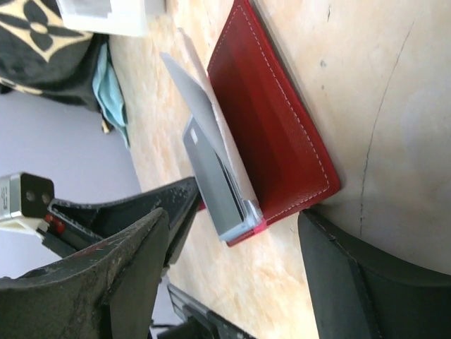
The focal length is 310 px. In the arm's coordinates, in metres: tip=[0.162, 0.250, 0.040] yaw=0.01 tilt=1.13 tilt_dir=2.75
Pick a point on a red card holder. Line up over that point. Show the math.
Red card holder: at (286, 160)
Where the gripper would land: (281, 199)
Gap right in the image ≈ 0.001 m
Gap up in the image ≈ 0.024 m
Image right, in the arm's axes = (cos(yaw), sin(yaw)) = (cos(0.01), sin(0.01)) = (1.000, 0.010)
Image up, in the arm's axes = (-sin(yaw), cos(yaw)) = (-0.010, 1.000)
Move = gap right × image right + gap up × image up = 0.001 × (1.000, 0.010) + 0.024 × (-0.010, 1.000) = (0.001, 0.024) m
Goal = tip + move = (0.162, 0.250) + (0.001, 0.024) = (0.163, 0.274) m
Length of the move = √(0.001² + 0.024²) = 0.024 m
Already lined up (within 0.02 m)? 0.024 ≥ 0.02, so no
